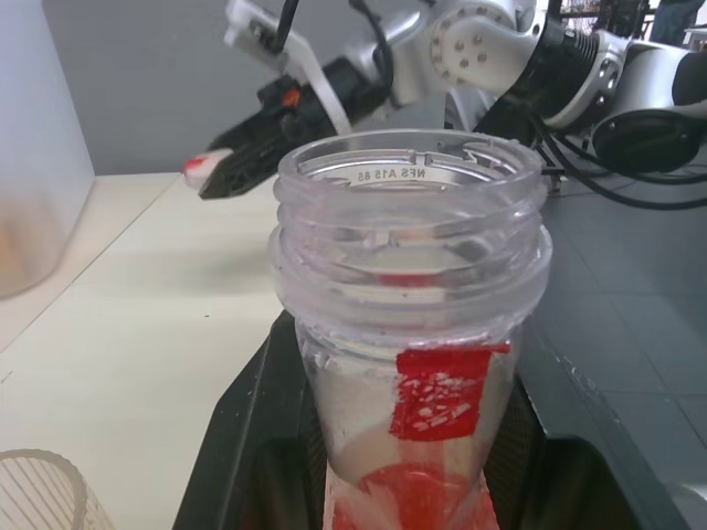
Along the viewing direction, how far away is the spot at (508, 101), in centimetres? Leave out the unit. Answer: 31.1
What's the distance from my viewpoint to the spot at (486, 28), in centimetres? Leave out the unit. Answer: 27.9
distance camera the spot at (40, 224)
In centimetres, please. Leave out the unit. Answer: 39.0
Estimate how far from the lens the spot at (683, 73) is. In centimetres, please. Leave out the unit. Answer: 26.7
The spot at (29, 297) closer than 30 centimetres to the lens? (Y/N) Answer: N
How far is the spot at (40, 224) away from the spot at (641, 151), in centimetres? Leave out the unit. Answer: 49.0
